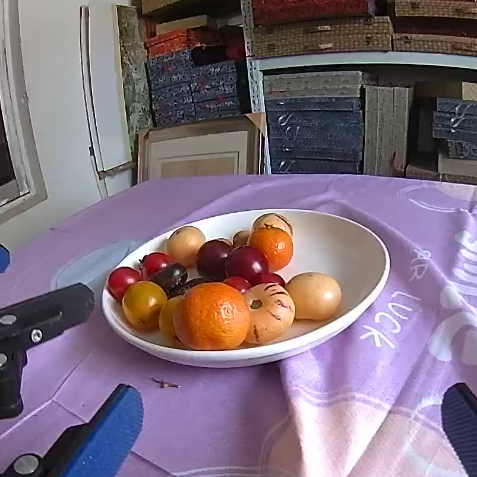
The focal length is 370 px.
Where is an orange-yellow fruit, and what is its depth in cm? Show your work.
Pixel: (211, 319)
Edges: (173, 316), (249, 316)
Size in pixels = 249 - 173 = 76 px
Actual size ~ 5.0 cm
Distance from the camera = focal length * actual size / size in pixels = 370 * 5.0 / 76 = 24.3 cm
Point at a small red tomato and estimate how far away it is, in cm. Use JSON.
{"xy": [122, 278], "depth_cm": 29.7}
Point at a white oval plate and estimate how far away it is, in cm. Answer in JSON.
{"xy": [336, 246], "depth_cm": 37.4}
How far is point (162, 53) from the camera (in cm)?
142.9
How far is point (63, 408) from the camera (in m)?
0.225
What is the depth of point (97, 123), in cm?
135.3
